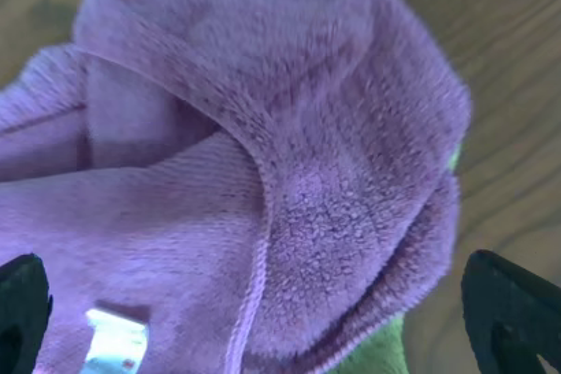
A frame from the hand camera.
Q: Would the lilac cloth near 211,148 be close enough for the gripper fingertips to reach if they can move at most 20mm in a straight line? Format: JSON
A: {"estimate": false}
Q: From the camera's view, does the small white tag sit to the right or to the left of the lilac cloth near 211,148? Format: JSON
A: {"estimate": "left"}
